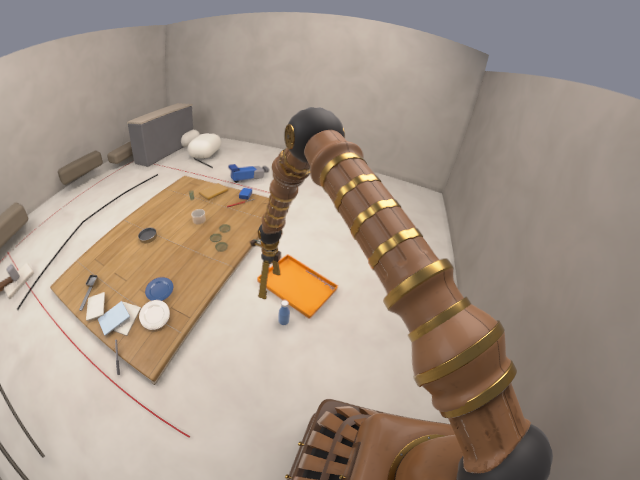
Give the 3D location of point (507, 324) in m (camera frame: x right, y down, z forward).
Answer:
(0.914, 0.412, 1.005)

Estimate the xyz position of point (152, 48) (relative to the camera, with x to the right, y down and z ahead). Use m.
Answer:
(-2.419, -2.766, 2.519)

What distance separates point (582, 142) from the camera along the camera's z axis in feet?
2.151

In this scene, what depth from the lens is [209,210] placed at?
79.34 inches

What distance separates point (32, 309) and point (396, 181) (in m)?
3.786

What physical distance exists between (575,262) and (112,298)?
232.3cm

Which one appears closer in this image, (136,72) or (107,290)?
(107,290)

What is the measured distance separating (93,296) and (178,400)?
876 millimetres

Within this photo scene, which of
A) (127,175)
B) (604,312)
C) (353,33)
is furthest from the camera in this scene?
(127,175)

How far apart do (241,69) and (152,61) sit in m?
1.510

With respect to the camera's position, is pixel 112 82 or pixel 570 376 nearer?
pixel 570 376

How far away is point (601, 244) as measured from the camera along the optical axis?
0.523 m

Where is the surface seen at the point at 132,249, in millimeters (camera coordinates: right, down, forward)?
(-1350, 68, 1555)

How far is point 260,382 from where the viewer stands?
1122mm

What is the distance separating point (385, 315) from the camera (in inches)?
60.47

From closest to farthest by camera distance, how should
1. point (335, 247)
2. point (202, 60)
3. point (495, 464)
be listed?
1. point (495, 464)
2. point (335, 247)
3. point (202, 60)

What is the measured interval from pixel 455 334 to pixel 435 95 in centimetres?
289.6

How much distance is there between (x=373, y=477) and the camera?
1.180 feet

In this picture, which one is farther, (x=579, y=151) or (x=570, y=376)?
(x=579, y=151)

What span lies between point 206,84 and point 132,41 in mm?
1341

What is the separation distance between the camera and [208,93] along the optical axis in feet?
10.089

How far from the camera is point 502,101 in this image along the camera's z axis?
154.6 centimetres

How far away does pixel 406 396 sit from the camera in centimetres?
113.9
